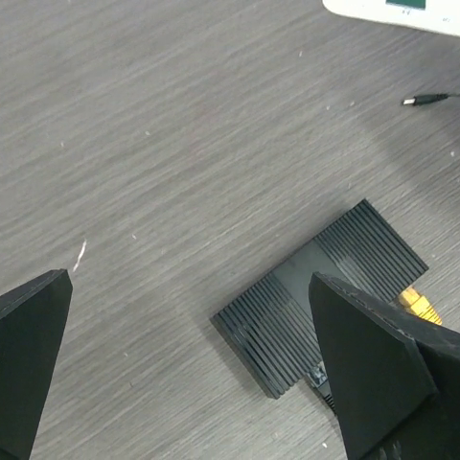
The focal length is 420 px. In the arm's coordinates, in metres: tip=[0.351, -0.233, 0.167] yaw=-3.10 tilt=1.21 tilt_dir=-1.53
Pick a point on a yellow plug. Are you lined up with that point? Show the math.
Yellow plug: pixel (412, 299)
Where the gripper would land if lowered vertically: (189, 328)
Error right in the picture ~ 0.155 m
Error up in the picture ~ 0.018 m
Picture right, in the arm's axes = (cos(yaw), sin(yaw)) = (cos(-3.10), sin(-3.10)) = (-0.999, -0.042)
Picture up, in the arm's axes = (-sin(yaw), cos(yaw)) = (0.042, -0.999)
Move = error right * picture right + error up * picture up = 0.155 * (-0.999, -0.042) + 0.018 * (0.042, -0.999) = (-0.154, -0.024) m
Target = tip + move = (0.351, -0.233) + (-0.154, -0.024) = (0.197, -0.257) m
Distance to move = sqrt((-0.154)**2 + (-0.024)**2) = 0.156 m
Lined up (within 0.02 m)? 0.156 >= 0.02, so no
